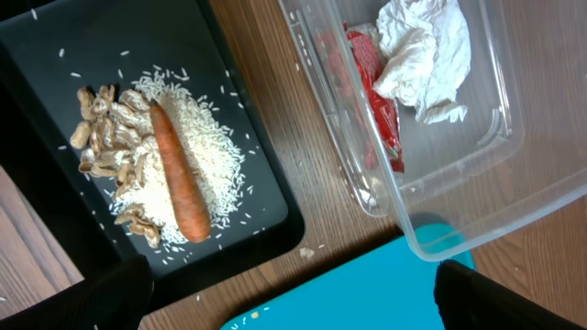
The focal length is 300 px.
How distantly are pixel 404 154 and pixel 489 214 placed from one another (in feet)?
0.453

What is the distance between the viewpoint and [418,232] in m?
0.327

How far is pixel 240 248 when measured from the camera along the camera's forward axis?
29.7cm

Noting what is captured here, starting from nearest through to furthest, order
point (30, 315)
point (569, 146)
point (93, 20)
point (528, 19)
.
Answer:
1. point (30, 315)
2. point (93, 20)
3. point (528, 19)
4. point (569, 146)

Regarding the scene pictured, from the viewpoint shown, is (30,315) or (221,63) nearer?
(30,315)

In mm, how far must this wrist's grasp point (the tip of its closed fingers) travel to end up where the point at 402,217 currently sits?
130

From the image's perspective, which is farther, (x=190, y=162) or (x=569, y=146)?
(x=569, y=146)

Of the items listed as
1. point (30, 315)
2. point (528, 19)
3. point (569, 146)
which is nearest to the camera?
point (30, 315)

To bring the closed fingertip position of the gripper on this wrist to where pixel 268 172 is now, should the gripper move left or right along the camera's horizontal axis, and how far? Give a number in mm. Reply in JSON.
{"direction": "left", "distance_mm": 24}

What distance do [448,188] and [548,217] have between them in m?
0.147

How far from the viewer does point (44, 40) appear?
0.233 m

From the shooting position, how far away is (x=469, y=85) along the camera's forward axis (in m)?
0.295

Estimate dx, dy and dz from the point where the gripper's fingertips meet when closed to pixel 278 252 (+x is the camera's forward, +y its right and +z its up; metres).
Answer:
(0.182, -0.014, -0.047)

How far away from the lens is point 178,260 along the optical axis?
293 millimetres

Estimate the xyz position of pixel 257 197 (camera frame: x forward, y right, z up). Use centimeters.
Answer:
(28.9, -3.6, -3.0)

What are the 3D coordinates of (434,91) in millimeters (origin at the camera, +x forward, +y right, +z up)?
(260, 122, 66)

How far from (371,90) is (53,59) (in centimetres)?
25.9

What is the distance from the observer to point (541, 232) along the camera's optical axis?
14.14 inches

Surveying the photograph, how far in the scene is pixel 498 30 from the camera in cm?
28.6

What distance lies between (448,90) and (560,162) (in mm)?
197

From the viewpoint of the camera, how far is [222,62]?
0.839 ft

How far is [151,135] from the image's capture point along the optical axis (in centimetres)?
25.3

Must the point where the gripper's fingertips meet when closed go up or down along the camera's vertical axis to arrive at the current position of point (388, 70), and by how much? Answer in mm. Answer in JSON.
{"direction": "up", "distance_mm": 109}

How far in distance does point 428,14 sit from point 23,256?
0.407 m

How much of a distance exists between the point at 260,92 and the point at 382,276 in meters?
0.240

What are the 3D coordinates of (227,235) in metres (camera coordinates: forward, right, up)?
(0.294, -0.067, -0.068)
